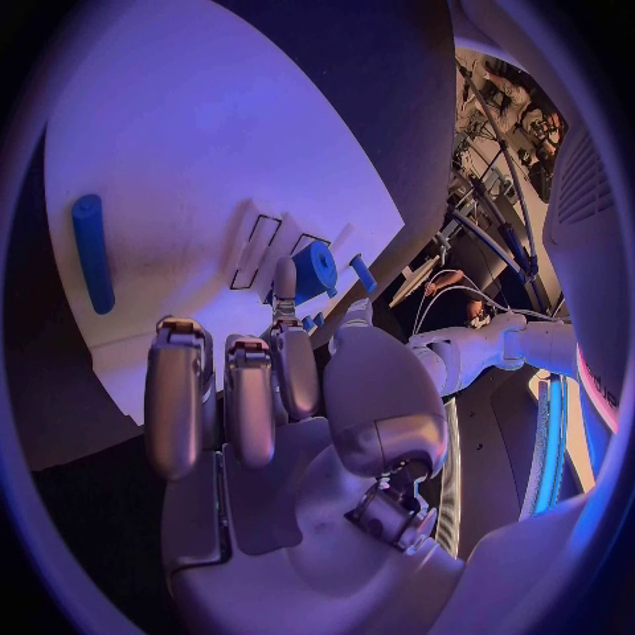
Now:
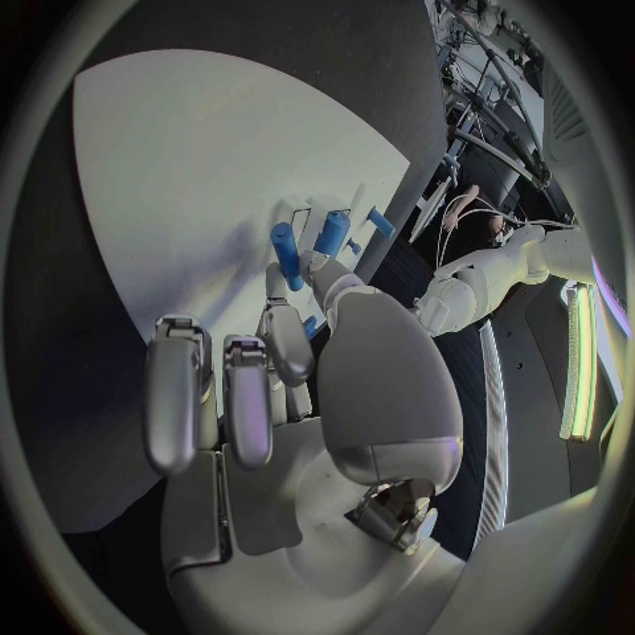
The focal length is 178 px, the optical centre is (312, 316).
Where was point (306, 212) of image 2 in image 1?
[275, 223]
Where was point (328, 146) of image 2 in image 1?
[319, 161]
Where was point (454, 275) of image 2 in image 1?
[429, 346]
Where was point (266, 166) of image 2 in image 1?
[238, 150]
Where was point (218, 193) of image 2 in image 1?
[175, 159]
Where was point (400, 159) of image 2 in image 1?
[395, 215]
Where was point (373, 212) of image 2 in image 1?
[357, 260]
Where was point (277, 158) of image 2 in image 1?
[253, 146]
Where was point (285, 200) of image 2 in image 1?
[253, 201]
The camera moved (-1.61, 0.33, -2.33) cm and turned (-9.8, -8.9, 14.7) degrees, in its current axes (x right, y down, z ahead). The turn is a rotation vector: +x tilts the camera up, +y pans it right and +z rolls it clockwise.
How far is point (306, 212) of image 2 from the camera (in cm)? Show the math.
In image 1: (275, 223)
Lens distortion: too large to triangulate
Depth by eye ≈ 12.1 cm
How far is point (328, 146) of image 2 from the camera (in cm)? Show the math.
In image 1: (319, 161)
Lens distortion: too large to triangulate
Depth by eye ≈ 10.7 cm
